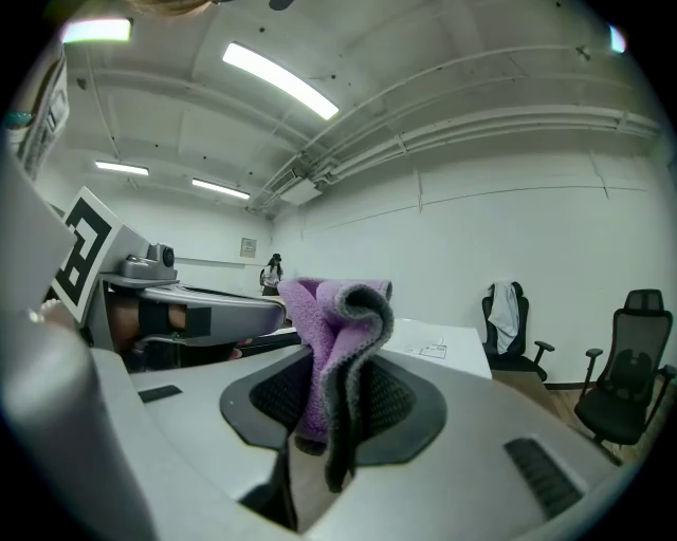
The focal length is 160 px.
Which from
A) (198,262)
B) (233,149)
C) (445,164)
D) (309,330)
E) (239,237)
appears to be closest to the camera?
(309,330)

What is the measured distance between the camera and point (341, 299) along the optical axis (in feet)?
0.258

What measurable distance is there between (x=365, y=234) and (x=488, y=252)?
5.491 feet

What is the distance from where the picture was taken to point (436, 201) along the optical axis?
1754mm

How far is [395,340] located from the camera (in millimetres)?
332

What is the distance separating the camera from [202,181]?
2.252 meters

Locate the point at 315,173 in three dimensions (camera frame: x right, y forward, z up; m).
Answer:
(-0.407, 2.547, 1.663)

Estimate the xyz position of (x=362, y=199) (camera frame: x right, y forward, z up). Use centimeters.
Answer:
(39.3, 256.0, 117.5)

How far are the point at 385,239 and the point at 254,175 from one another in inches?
126.58

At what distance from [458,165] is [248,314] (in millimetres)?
2532

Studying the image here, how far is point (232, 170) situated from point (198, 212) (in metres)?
1.559

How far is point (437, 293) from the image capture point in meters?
1.694

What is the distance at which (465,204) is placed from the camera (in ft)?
4.931

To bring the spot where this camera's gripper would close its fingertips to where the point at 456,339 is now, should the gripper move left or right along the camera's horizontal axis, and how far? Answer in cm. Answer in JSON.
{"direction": "right", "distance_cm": 28.2}

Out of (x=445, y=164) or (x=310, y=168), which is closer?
(x=445, y=164)

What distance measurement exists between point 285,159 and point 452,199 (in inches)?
116.52

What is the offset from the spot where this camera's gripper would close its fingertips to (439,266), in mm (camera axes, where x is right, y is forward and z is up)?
(1188, 1594, 74)

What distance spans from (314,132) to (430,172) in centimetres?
188.6

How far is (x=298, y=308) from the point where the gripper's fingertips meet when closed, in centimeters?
3.3

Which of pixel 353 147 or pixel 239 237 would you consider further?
pixel 239 237

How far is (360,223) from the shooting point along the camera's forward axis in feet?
8.400

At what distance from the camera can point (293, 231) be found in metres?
3.965

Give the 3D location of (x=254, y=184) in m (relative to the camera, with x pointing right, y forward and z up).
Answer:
(-2.074, 3.392, 2.069)

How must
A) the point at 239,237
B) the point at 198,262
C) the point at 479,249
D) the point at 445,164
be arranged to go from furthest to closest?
1. the point at 239,237
2. the point at 198,262
3. the point at 445,164
4. the point at 479,249

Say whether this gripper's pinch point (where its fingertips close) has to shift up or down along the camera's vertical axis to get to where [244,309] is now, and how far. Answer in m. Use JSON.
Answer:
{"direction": "up", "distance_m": 0.026}

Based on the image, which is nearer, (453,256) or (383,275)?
(453,256)

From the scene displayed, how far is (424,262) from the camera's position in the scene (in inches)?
71.97
